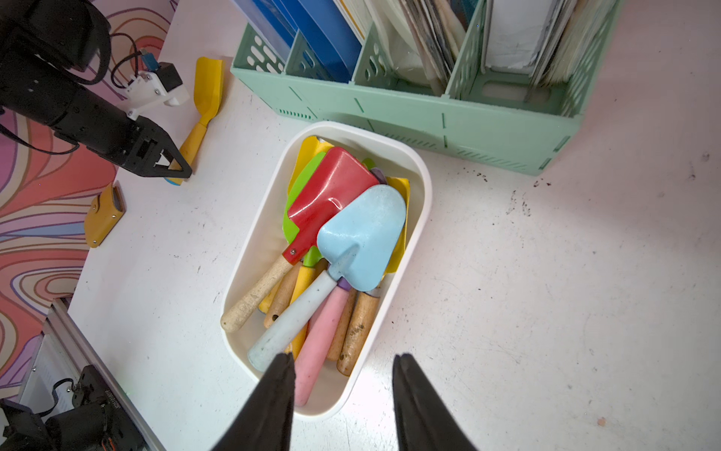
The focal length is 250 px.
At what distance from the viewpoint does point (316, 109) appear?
0.299 m

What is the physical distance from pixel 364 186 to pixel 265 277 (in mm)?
132

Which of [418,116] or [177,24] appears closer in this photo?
[418,116]

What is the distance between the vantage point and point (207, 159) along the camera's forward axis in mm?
419

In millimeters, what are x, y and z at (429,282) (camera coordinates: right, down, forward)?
(83, 54, 256)

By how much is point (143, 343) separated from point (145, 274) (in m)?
0.106

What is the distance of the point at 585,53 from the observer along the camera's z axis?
18.9cm

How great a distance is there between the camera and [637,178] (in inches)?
8.06

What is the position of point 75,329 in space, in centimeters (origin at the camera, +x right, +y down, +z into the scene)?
(-54.3, 19.5, 50.3)

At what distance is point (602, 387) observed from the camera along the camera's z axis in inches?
7.67

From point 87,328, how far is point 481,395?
0.678m

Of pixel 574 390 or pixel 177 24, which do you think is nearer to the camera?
pixel 574 390

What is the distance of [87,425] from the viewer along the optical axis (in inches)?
15.17

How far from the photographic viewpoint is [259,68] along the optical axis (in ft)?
1.052

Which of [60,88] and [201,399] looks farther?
[201,399]

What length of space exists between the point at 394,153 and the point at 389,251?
8.6 centimetres

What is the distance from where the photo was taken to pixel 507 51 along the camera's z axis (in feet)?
0.748
